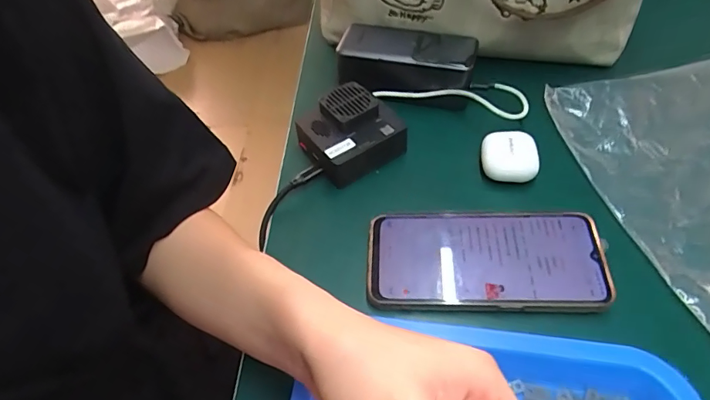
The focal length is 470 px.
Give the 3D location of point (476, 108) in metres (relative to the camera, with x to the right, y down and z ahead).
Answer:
(0.112, -0.084, 0.432)

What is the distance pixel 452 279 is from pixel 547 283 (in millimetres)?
64

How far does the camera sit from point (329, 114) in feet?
1.329

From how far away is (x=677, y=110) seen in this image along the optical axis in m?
0.432

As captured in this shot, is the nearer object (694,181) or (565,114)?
(694,181)

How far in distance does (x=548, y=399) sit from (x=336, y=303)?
0.153 meters

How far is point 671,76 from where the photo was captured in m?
0.448

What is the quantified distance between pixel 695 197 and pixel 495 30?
0.746 ft

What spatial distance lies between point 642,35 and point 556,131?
347mm

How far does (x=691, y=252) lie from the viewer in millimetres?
347

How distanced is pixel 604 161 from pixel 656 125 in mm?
70

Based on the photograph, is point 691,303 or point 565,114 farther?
point 565,114

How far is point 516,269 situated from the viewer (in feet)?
1.086

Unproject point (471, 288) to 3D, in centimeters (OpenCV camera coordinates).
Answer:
(8.2, 6.2, 32.9)

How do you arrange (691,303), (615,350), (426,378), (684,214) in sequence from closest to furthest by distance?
1. (426,378)
2. (615,350)
3. (691,303)
4. (684,214)

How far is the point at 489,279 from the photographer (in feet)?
1.083

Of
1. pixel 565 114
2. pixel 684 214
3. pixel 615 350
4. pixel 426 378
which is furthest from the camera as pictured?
pixel 565 114

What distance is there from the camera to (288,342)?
221 mm

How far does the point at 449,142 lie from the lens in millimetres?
437

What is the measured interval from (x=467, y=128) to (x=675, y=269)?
0.195 meters

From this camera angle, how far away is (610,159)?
1.336ft

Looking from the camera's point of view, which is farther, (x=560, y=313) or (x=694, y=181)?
(x=694, y=181)

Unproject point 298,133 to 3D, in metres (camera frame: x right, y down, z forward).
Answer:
(-0.051, -0.060, 0.419)
